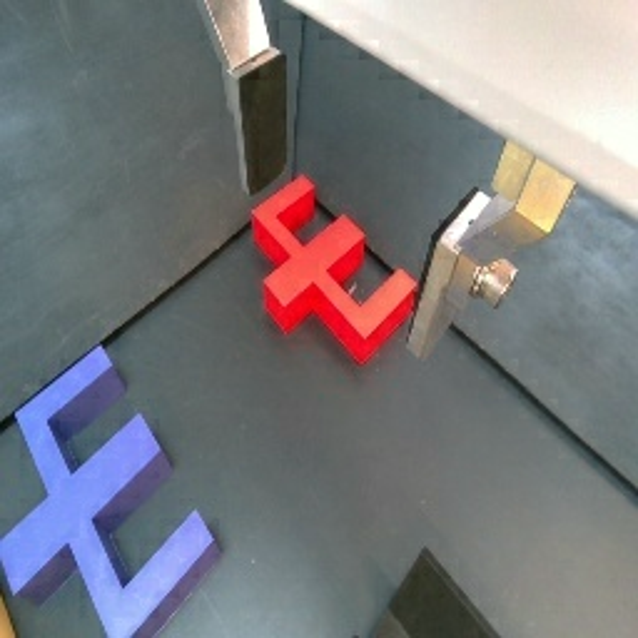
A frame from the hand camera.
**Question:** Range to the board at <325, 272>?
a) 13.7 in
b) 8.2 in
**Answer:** a

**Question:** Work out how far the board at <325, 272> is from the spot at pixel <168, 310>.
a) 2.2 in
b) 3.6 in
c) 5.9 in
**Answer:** c

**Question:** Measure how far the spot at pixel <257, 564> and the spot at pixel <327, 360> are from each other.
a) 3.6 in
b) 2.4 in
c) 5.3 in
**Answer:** c

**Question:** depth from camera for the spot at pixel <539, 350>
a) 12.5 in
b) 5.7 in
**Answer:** a

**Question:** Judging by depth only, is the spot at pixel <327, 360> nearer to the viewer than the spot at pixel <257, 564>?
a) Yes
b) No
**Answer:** b

